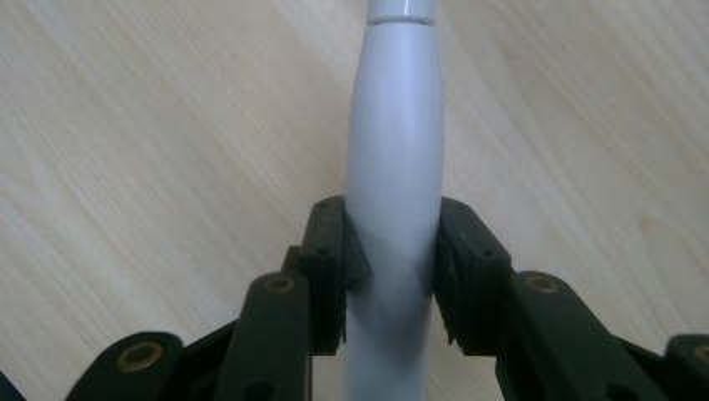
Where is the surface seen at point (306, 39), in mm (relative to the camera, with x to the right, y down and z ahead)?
(-20, -70, 156)

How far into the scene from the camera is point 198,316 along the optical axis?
16.2 cm

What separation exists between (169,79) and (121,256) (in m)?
0.081

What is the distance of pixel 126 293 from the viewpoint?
6.33 inches

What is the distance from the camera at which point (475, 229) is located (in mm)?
84

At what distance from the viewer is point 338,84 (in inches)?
6.20

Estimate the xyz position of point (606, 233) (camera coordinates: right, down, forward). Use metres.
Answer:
(0.113, 0.015, 0.162)

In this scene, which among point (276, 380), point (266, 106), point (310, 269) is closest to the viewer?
point (276, 380)

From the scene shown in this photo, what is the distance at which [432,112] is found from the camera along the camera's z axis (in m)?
0.085

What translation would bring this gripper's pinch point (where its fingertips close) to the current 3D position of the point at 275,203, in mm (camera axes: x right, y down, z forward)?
(-43, -5, 47)

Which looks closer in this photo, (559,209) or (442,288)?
(442,288)

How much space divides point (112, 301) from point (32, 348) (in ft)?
0.138

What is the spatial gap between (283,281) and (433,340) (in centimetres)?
11.5

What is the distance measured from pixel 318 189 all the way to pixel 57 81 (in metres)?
0.122

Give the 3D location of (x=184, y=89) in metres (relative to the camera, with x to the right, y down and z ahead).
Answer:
(-0.073, -0.048, 0.157)

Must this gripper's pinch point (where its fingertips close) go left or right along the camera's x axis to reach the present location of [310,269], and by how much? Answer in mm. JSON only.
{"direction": "left", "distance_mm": 18}

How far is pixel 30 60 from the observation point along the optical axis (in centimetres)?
15.6

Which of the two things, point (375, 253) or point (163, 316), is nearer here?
point (375, 253)

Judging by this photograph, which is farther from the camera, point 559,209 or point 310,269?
point 559,209

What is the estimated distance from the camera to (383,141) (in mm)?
84

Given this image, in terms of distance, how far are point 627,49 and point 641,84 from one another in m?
0.017

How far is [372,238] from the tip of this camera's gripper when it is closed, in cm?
2.5

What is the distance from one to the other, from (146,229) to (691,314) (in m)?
0.247

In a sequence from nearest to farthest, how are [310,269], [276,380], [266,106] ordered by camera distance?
[276,380] → [310,269] → [266,106]

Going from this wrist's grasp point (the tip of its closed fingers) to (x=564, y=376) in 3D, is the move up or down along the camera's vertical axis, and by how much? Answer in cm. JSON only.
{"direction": "down", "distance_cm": 1.7}

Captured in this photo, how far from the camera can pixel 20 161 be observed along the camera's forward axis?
0.517 ft

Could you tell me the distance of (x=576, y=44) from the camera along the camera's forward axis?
158mm
